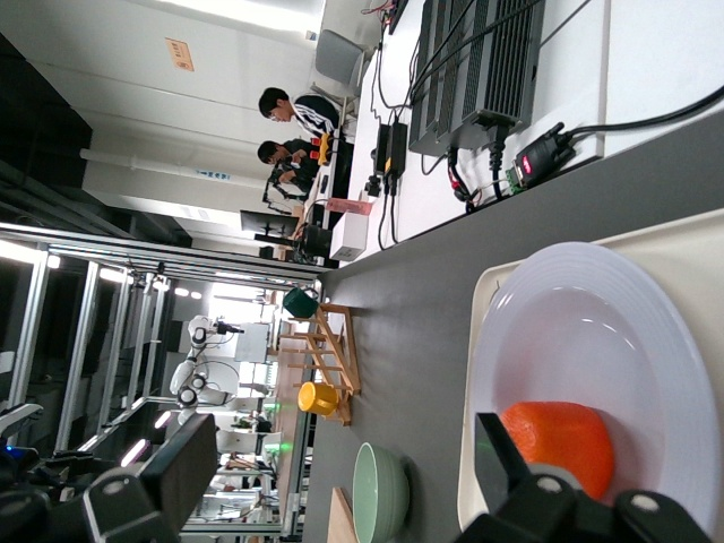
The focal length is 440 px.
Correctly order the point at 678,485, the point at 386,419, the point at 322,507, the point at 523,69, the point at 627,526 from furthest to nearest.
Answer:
the point at 322,507, the point at 386,419, the point at 523,69, the point at 678,485, the point at 627,526

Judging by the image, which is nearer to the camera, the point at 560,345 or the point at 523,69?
the point at 560,345

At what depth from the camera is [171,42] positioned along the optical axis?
3.472 metres

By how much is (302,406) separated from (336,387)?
0.298 feet

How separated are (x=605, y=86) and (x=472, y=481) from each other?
0.380 m

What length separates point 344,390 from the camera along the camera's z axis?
1059 mm

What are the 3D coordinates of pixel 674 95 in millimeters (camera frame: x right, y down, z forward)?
(202, -116, 284)

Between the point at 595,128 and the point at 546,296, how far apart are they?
0.140 meters

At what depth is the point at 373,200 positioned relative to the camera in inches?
44.10

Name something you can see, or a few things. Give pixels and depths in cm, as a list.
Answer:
- orange (561, 447): 26.3 cm
- plate (588, 338): 31.3 cm

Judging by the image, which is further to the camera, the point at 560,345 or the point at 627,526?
the point at 560,345

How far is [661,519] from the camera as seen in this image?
90 mm

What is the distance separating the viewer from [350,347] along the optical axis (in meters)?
1.068

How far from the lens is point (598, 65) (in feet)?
1.190

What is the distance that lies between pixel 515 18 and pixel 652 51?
18.5 cm

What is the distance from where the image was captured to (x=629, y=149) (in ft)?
0.997

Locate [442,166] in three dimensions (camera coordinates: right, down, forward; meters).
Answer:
(0.120, -0.166, 0.684)

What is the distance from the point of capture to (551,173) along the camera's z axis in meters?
0.401
